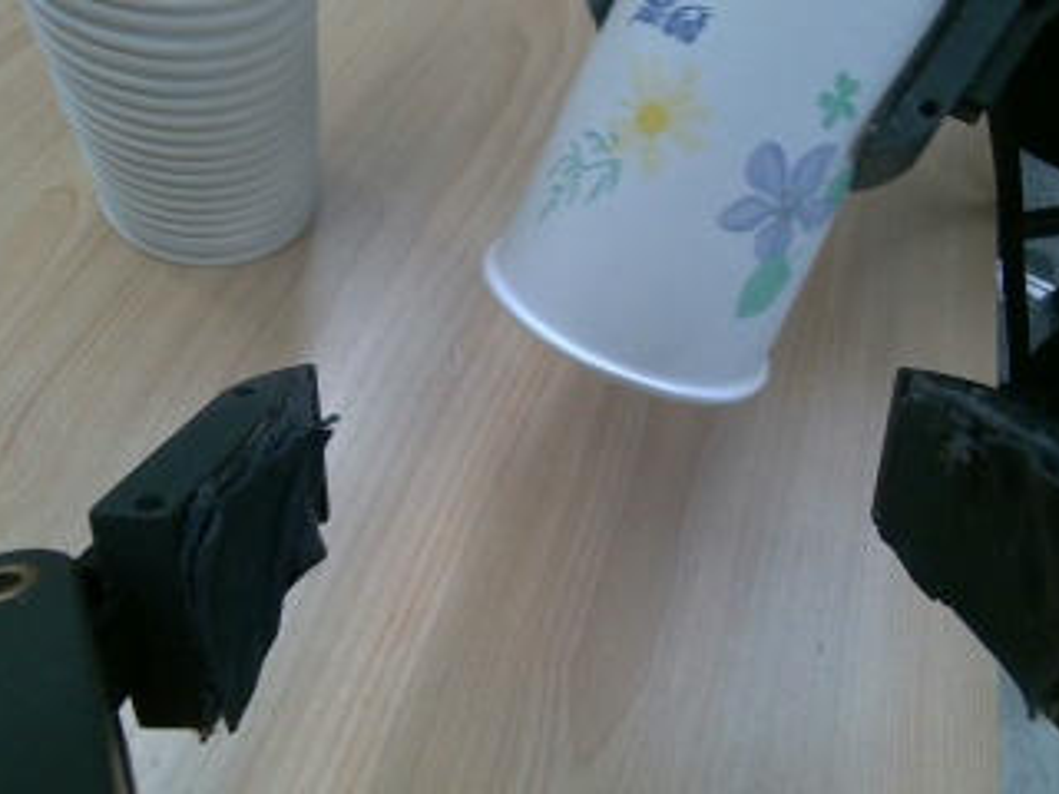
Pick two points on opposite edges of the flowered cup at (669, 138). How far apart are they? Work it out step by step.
Actual size ≈ 5.3 cm
Edge pixels: (573, 93), (831, 214)
Size in pixels = √((831 - 573)² + (214 - 93)²) = 285 px
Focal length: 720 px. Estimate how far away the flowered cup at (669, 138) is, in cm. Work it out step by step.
Depth = focal length · actual size / size in pixels = 720 · 5.3 / 285 = 13.4 cm
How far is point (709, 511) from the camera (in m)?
0.238
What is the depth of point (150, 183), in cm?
20.8
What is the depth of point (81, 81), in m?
0.183
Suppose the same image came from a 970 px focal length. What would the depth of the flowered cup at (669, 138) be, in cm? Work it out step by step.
Depth = focal length · actual size / size in pixels = 970 · 5.3 / 285 = 18.0 cm
